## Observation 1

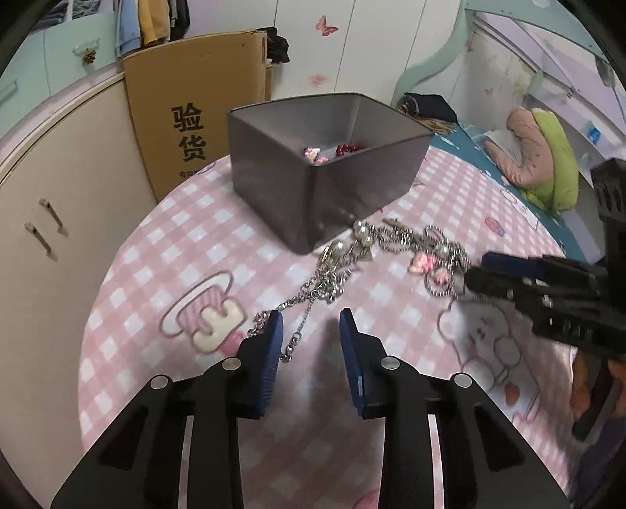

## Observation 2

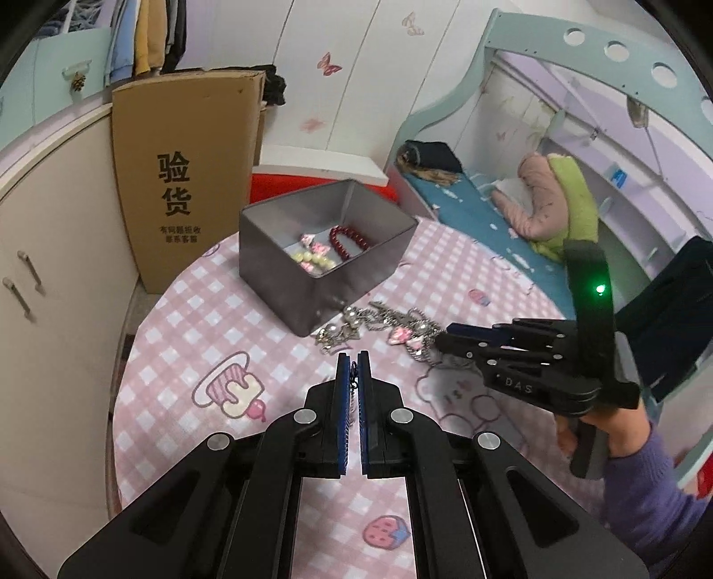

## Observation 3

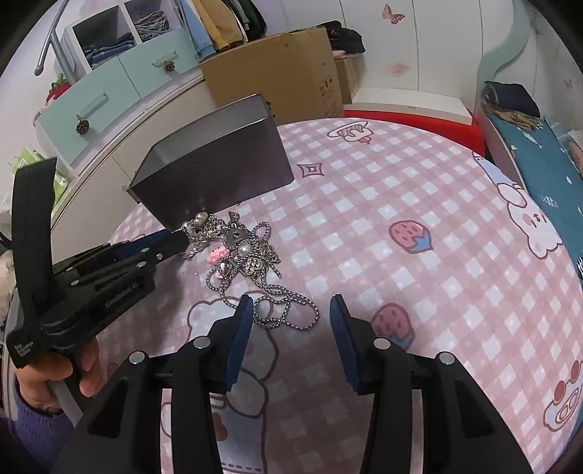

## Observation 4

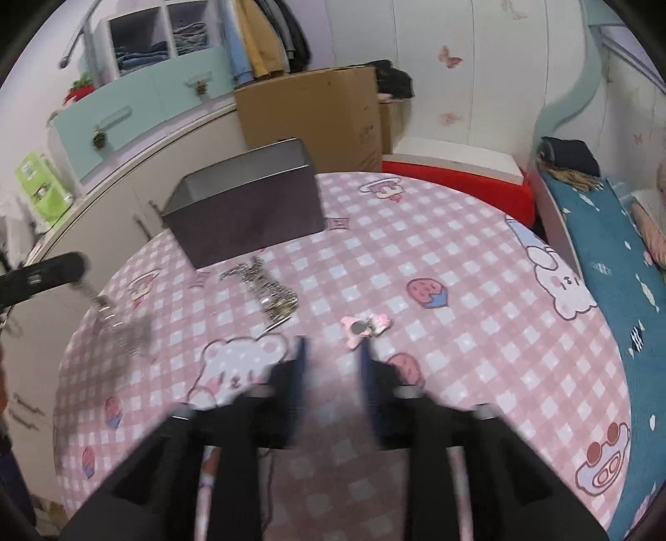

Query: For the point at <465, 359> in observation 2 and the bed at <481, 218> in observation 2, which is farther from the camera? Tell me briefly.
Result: The bed at <481, 218> in observation 2, it's more distant.
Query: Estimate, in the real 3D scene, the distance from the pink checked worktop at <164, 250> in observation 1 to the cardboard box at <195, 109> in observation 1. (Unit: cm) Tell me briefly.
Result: Straight line: 69.0 centimeters.
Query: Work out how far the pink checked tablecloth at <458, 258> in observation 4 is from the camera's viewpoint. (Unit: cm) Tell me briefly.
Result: Maybe 19.4 centimeters.
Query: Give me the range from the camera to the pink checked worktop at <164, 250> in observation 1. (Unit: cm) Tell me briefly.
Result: That's 14.6 centimeters.
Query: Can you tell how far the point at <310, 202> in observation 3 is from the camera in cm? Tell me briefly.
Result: About 18.2 centimeters from the camera.
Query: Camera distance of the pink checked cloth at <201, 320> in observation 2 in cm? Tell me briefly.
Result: Somewhere near 19.8 centimeters.
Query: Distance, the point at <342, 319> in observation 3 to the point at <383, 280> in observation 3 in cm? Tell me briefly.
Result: Estimated: 4.8 centimeters.
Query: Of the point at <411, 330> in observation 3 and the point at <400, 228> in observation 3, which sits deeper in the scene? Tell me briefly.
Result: My answer is the point at <400, 228> in observation 3.
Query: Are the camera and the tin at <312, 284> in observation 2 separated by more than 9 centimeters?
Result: yes
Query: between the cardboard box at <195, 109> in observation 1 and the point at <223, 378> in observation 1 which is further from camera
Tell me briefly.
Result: It's the cardboard box at <195, 109> in observation 1.
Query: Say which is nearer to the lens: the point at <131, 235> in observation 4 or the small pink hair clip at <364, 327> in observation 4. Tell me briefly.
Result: That's the small pink hair clip at <364, 327> in observation 4.
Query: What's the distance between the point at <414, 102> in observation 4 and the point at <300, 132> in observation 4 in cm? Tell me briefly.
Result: Roughly 78.2 centimeters in a straight line.
